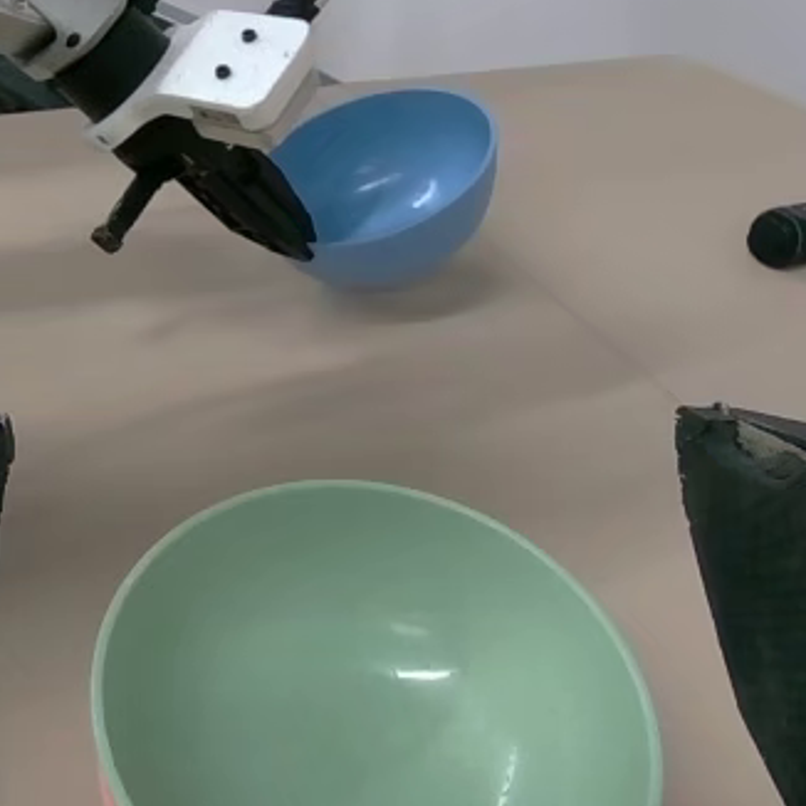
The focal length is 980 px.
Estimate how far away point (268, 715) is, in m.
0.28
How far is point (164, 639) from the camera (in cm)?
25.9
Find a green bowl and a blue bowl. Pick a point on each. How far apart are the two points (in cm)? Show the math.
Green bowl: at (367, 713), depth ≈ 29.5 cm
Blue bowl: at (389, 169), depth ≈ 53.0 cm
Gap in the image plane ≈ 20.8 cm
Depth gap = 53.0 − 29.5 = 23.5 cm
Total distance = √(gap in the image plane² + depth gap²) = √(20.8² + 23.5²) = 31.4 cm
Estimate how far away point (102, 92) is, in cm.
37.7
